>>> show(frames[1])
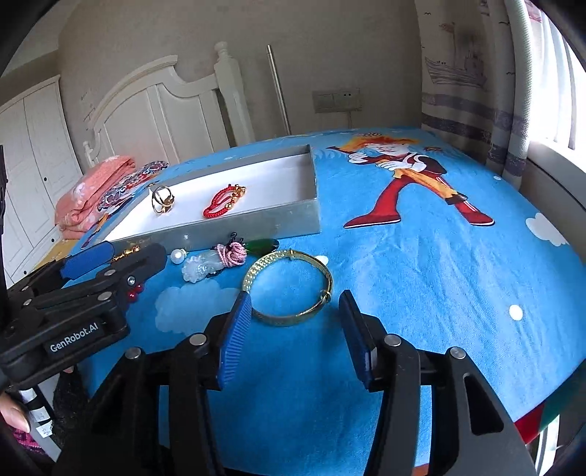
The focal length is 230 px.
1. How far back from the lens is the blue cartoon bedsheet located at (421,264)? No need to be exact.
about 14 centimetres
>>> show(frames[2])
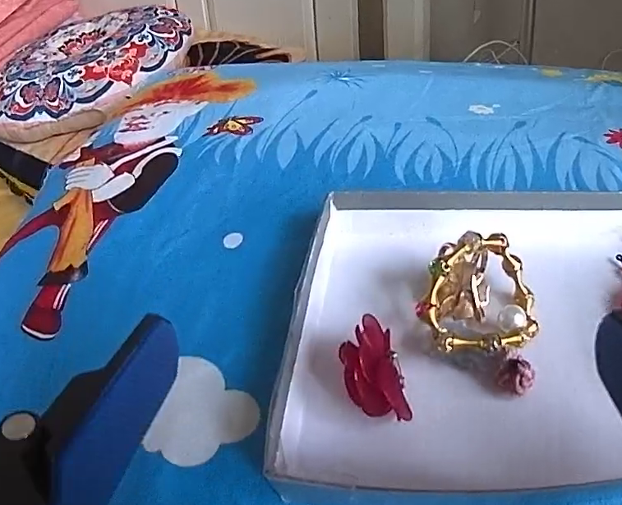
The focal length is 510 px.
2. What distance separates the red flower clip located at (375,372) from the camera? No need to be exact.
about 20 centimetres
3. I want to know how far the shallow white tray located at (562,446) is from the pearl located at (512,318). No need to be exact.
about 7 centimetres
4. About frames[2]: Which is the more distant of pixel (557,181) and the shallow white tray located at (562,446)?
pixel (557,181)
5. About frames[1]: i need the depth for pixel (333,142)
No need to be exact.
about 42 centimetres
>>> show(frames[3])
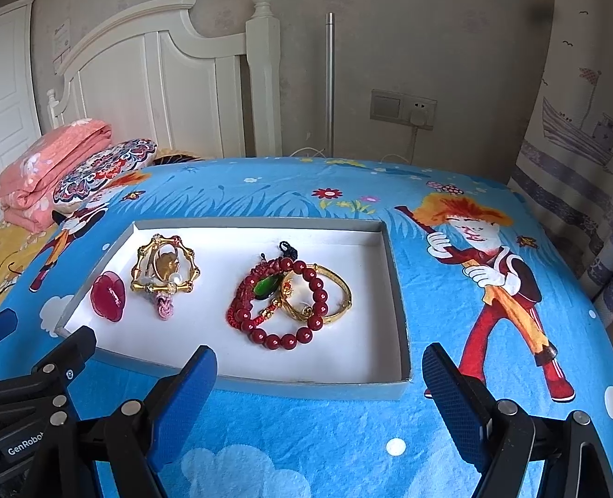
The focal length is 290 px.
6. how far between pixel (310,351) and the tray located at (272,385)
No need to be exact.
about 5 centimetres
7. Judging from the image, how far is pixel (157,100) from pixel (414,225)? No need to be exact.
about 101 centimetres
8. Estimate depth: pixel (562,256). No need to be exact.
about 29 centimetres
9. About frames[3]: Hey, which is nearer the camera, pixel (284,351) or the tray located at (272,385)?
the tray located at (272,385)
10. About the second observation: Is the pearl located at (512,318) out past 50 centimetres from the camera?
no
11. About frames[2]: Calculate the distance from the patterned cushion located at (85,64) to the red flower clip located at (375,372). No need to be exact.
about 64 centimetres
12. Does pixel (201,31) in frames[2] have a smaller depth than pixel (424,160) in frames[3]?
no
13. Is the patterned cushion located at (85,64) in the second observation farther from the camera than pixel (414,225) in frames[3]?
yes
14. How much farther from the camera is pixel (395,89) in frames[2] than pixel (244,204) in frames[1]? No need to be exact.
18 centimetres
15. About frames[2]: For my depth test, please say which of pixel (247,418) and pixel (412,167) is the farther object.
pixel (412,167)
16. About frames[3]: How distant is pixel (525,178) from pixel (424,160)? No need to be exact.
about 35 centimetres
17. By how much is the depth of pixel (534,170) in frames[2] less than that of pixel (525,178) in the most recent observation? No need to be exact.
9 centimetres
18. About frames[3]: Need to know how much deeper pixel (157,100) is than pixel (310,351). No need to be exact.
about 66 centimetres
